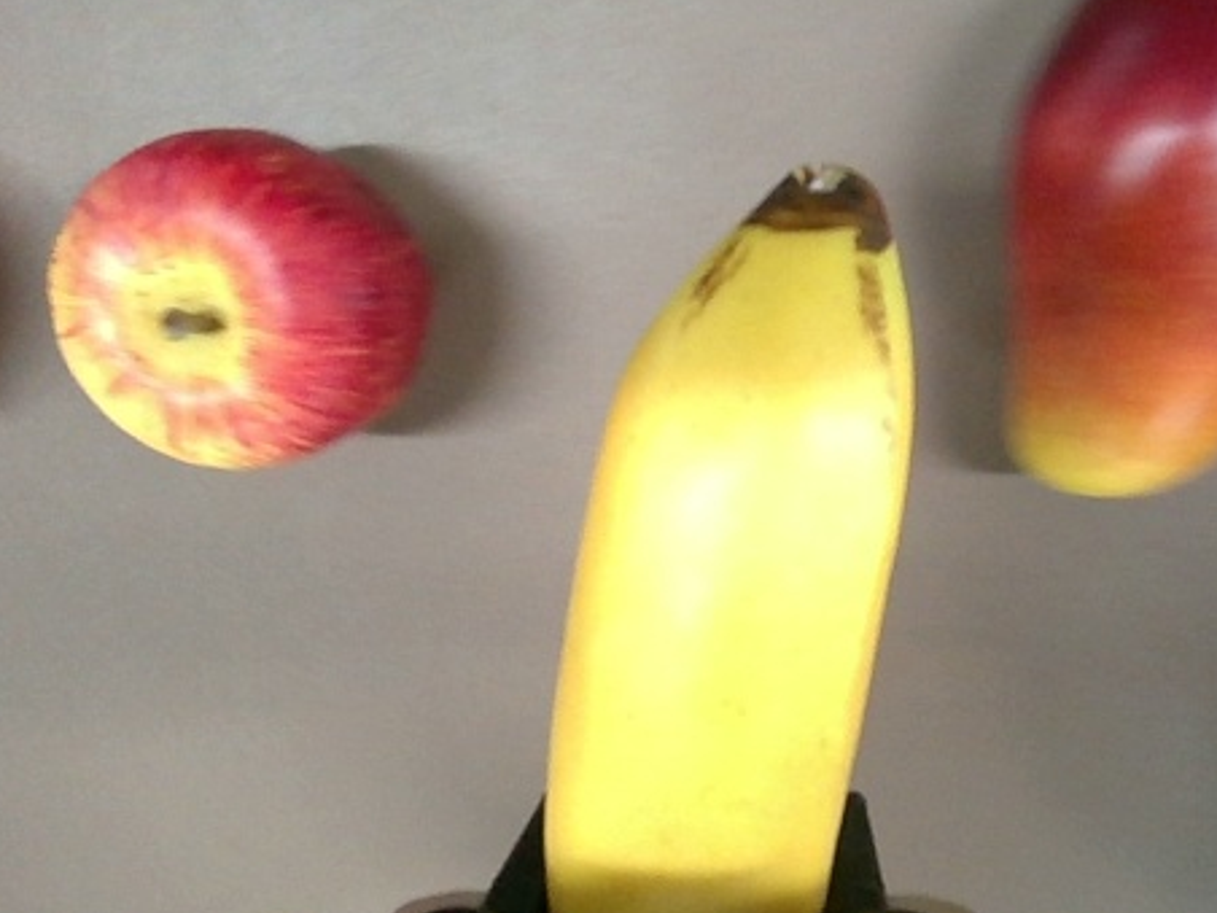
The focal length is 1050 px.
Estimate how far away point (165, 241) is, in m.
0.204
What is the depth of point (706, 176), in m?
0.256
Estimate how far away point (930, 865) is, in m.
0.311
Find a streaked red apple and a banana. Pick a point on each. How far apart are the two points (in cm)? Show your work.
Streaked red apple: pixel (238, 289), depth ≈ 20.6 cm
Banana: pixel (747, 494), depth ≈ 10.5 cm
Gap across the image ≈ 11.0 cm
Depth gap = 20.6 - 10.5 = 10.1 cm
Distance = √(gap across the image² + depth gap²) = √(11.0² + 10.1²) = 14.9 cm
